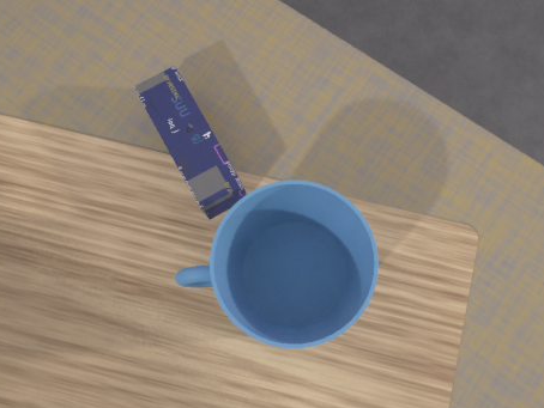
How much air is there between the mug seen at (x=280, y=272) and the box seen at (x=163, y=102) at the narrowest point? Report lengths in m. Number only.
0.023
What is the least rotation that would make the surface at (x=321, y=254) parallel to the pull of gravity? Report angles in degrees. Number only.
90
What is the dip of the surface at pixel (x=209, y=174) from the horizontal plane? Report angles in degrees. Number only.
0
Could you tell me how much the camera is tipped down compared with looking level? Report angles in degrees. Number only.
77
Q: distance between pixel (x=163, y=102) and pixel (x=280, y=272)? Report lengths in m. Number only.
0.150
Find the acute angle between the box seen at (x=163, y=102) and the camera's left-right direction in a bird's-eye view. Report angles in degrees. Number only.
61
